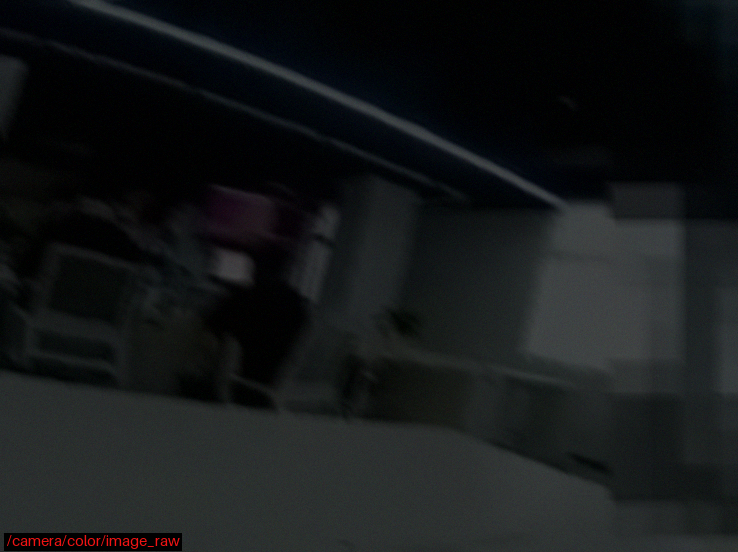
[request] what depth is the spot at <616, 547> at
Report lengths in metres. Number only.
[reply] 0.70
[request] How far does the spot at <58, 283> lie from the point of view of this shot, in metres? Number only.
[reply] 2.29
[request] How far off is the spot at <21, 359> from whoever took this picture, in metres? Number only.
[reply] 2.23
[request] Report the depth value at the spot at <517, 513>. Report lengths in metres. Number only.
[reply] 0.80
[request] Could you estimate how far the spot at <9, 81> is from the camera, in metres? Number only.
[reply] 3.30
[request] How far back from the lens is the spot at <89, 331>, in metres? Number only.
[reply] 2.41
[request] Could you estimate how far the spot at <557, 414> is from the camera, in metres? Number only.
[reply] 4.82
